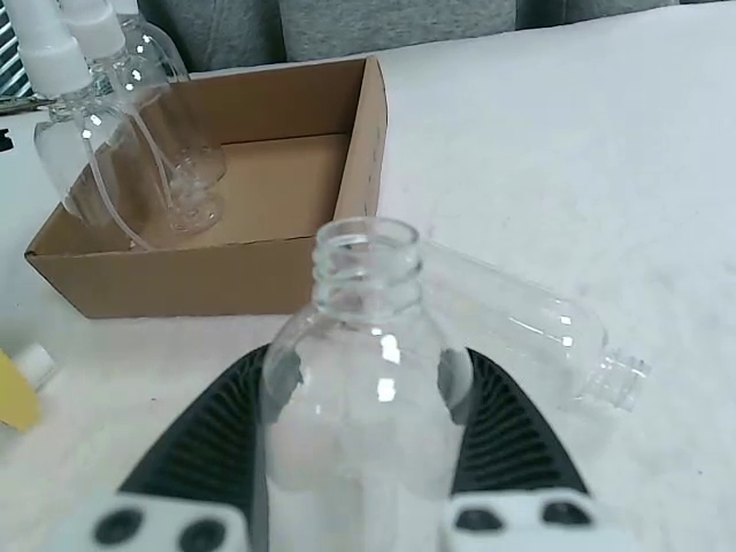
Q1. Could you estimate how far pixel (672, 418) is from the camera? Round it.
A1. 19 cm

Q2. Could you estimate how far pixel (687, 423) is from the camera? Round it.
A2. 19 cm

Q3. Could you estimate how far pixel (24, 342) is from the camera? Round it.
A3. 27 cm

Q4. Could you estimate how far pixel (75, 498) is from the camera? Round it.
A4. 21 cm

